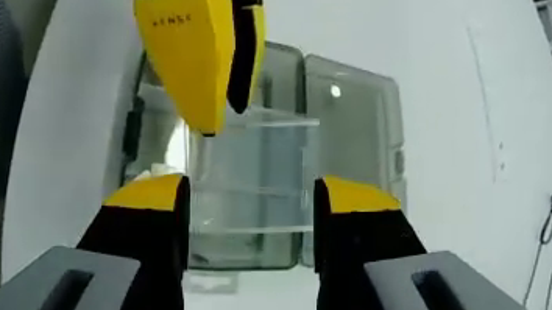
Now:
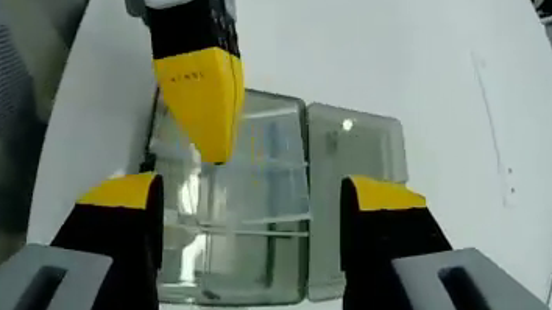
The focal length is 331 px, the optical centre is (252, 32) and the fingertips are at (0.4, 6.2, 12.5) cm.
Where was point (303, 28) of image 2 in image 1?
out of view
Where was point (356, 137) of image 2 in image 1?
[352, 95]
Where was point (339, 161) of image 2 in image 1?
[334, 116]
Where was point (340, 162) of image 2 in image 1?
[336, 118]
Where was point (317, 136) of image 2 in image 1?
[313, 89]
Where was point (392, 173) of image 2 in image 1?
[388, 133]
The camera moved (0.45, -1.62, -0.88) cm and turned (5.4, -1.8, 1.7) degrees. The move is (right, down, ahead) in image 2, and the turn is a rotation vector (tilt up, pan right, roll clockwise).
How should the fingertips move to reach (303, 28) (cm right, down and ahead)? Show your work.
In image 1: out of view, so can't triangulate
Depth ≈ 36.2 cm
Right of the camera = (x - centre x) · depth / focal length = (303 - 252) · 36.2 / 331 = 5.6 cm
Down from the camera = (y - centre y) · depth / focal length = (28 - 32) · 36.2 / 331 = -0.4 cm
From the fingertips = (right, down, depth) - fingertips = (5.6, -0.4, 36.2) - (0.4, 6.2, 12.5) = (5.2, -6.6, 23.7) cm
Would closing now pinch that exact spot? no
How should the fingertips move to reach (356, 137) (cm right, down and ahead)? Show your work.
In image 1: (352, 95)
Lens distortion: too large to triangulate
Depth ≈ 27.8 cm
Right of the camera ≈ 9.4 cm
Down from the camera ≈ 9.5 cm
From the fingertips = (right, down, depth) - fingertips = (9.4, 9.5, 27.8) - (0.4, 6.2, 12.5) = (9.0, 3.3, 15.3) cm
Would closing now pinch that exact spot? no
